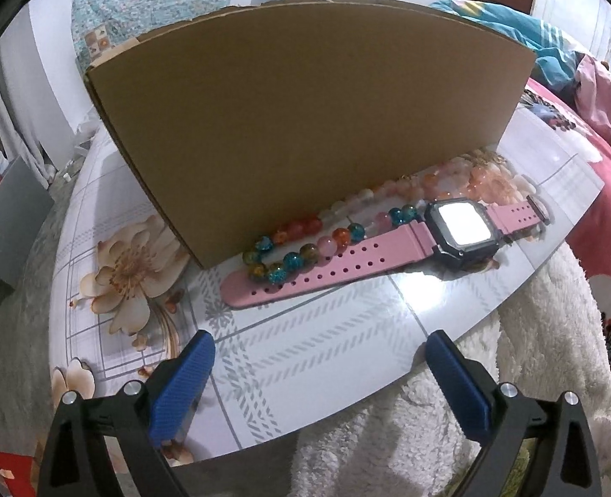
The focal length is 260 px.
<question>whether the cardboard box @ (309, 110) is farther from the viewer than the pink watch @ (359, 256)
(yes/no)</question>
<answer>no</answer>
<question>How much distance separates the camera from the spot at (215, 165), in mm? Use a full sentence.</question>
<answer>The camera is separated from the spot at (215, 165) by 90mm.</answer>
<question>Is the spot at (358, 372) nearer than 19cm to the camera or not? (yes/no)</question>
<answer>yes</answer>
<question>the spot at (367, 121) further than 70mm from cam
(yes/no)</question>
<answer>yes</answer>
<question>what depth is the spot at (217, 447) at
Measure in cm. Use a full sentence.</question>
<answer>The z-distance from the camera to the spot at (217, 447) is 8.6cm.</answer>
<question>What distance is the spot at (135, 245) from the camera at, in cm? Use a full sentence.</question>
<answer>The estimated depth of the spot at (135, 245) from the camera is 14.7cm.</answer>
